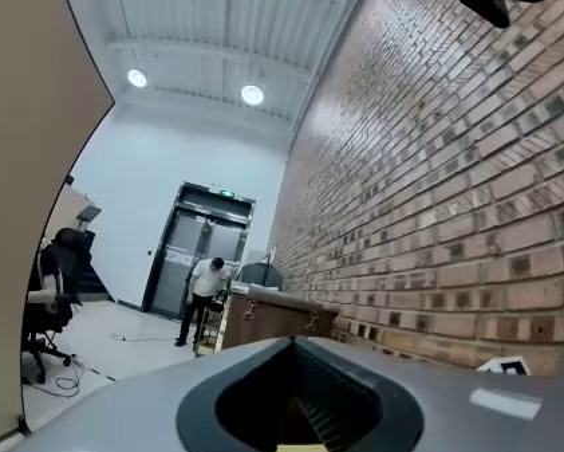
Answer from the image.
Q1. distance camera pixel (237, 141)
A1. 4.873 m.

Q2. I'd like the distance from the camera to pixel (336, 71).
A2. 2.307 m.

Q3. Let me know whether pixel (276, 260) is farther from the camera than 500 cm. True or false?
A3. False.

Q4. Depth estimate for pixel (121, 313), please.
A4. 2.821 m.

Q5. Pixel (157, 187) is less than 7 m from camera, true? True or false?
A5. True.

